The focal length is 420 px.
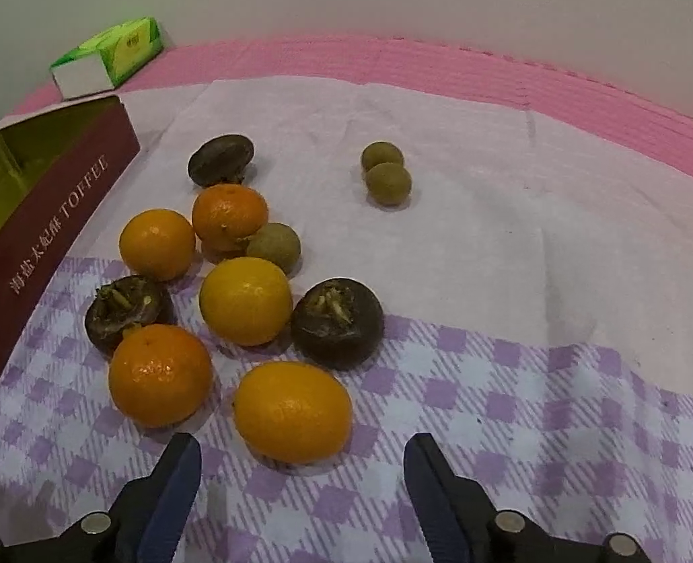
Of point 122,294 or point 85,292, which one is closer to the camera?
point 122,294

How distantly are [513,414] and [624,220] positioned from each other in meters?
0.170

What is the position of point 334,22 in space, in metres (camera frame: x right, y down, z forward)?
(-0.005, -0.317, 0.434)

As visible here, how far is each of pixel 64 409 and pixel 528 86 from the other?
45.6cm

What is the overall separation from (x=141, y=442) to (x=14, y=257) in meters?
0.134

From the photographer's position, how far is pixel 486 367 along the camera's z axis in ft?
0.544

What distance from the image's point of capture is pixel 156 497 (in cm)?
7.5

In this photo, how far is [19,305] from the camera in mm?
180

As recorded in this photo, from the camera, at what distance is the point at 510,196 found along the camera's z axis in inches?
9.35

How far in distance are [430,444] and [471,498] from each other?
0.94 inches

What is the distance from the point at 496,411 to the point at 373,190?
0.132 metres

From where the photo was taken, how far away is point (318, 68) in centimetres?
37.7

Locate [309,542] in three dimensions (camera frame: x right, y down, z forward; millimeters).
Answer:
(-11, 89, 122)

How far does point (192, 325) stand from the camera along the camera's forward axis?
181mm

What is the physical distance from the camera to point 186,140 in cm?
29.4

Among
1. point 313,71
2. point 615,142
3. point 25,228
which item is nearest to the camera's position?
point 25,228

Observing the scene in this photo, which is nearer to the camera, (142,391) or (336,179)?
(142,391)

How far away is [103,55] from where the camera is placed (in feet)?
1.237

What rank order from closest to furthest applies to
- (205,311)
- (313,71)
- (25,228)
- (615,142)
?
(205,311)
(25,228)
(615,142)
(313,71)

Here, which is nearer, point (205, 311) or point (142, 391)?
point (142, 391)

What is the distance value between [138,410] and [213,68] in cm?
40.6

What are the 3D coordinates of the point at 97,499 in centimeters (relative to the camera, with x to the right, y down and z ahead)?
(-9.9, 8.6, 12.7)

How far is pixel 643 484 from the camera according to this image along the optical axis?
0.365 ft
